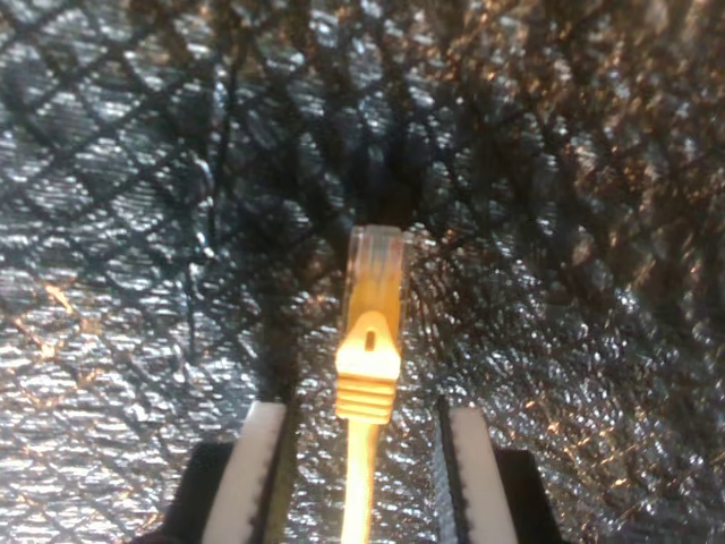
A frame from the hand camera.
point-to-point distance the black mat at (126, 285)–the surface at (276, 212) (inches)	1.2
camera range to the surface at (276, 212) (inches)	4.8
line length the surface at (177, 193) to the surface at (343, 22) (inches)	1.6
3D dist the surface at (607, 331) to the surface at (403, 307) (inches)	1.8
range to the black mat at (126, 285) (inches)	4.9
